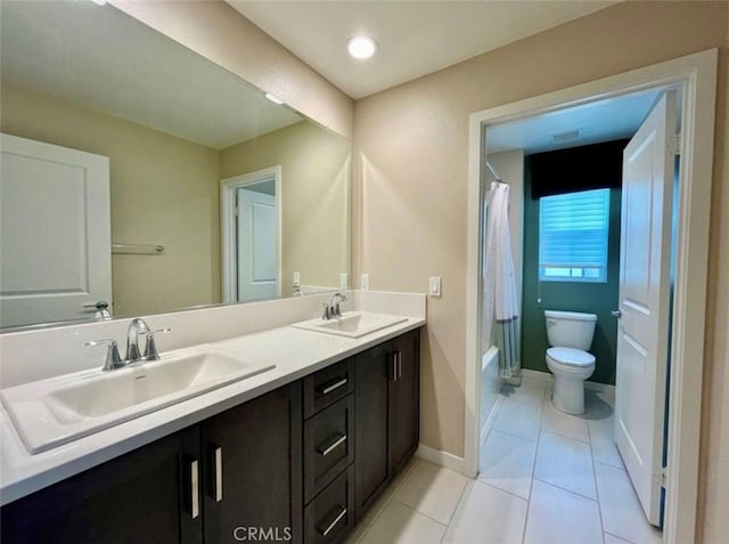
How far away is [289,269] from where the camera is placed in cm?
191

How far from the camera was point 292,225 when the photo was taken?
76.6 inches

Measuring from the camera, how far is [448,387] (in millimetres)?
1868

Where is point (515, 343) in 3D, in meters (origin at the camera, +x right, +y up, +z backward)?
(1.45, -0.69, -2.98)

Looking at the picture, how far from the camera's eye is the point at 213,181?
4.93 feet

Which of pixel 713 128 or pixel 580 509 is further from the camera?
pixel 580 509

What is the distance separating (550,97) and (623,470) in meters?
2.14

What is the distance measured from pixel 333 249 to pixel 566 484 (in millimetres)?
1949

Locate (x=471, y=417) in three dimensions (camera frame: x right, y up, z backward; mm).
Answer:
(614, -840, -1787)

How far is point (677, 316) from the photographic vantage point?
4.21ft

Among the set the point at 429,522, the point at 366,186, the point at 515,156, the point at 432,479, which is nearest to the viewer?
the point at 429,522

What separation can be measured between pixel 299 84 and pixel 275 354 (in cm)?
149

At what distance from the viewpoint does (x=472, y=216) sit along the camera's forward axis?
1739mm

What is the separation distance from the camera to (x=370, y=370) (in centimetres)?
147

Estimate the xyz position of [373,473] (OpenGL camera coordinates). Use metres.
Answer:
(0.04, -0.98, -1.50)

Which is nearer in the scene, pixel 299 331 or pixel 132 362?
pixel 132 362

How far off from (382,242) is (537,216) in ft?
6.53

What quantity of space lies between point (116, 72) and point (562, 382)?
3.32 m

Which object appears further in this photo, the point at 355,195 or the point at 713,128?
the point at 355,195

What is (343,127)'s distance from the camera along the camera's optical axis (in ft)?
6.93

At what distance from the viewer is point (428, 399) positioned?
1938 mm

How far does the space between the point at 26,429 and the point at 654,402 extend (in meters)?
2.24

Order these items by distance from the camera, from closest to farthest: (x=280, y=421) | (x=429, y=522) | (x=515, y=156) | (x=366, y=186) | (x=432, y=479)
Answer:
1. (x=280, y=421)
2. (x=429, y=522)
3. (x=432, y=479)
4. (x=366, y=186)
5. (x=515, y=156)
